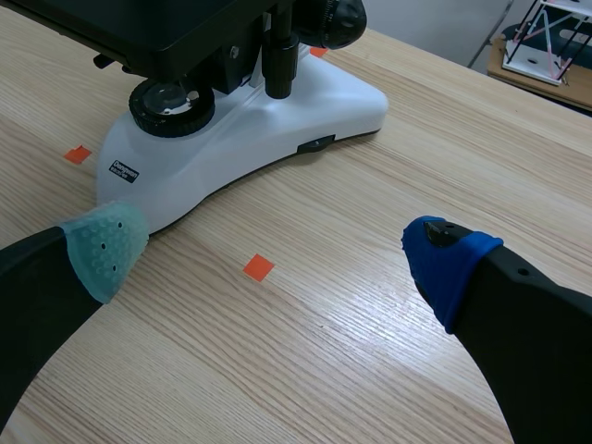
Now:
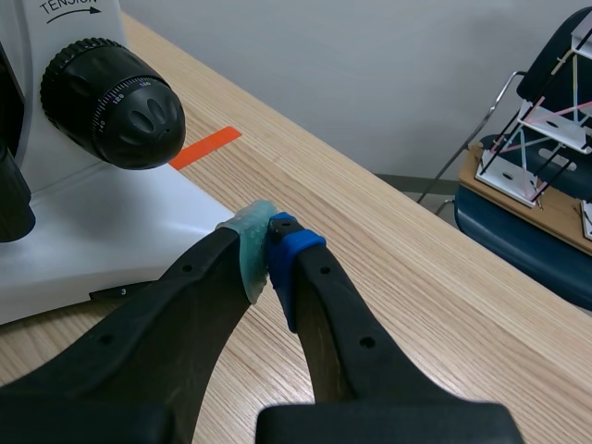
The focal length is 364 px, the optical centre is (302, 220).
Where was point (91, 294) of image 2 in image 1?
[298, 147]
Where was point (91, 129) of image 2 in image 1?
[322, 22]
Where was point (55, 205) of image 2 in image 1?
hidden
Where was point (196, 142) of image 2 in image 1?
hidden
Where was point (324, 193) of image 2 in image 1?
[410, 75]
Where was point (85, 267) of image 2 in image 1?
[302, 124]
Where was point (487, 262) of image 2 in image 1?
[540, 105]
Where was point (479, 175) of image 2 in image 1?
[506, 64]
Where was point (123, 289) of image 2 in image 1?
[317, 141]
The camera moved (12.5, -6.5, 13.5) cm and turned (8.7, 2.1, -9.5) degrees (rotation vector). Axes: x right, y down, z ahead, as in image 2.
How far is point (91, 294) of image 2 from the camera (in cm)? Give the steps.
In image 1: (298, 147)
Lens distortion: small
Corrected for the turn = (298, 147) rotated by (-8.7, -2.1, 9.5) degrees = (292, 202)
Disparity in x = 292 − 91 = 201 px
Pixels from centre = 292 − 302 = -10 px
Depth = (focal length × move right − pixels from centre × move ahead) / disparity = (364 × 12.5 − (-10) × 13.5) / 201 = (4550 − (-135)) / 201 = 4685 / 201 = 23.3 cm
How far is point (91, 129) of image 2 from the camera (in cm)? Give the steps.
In image 1: (322, 22)
Lens distortion: small
Corrected for the turn = (322, 22) rotated by (-8.7, -2.1, 9.5) degrees = (334, 93)
Disparity in x = 334 − 91 = 243 px
Pixels from centre = 334 − 302 = 32 px
Depth = (focal length × move right − pixels from centre × move ahead) / disparity = (364 × 12.5 − 32 × 13.5) / 243 = (4550 − 432) / 243 = 4118 / 243 = 16.9 cm
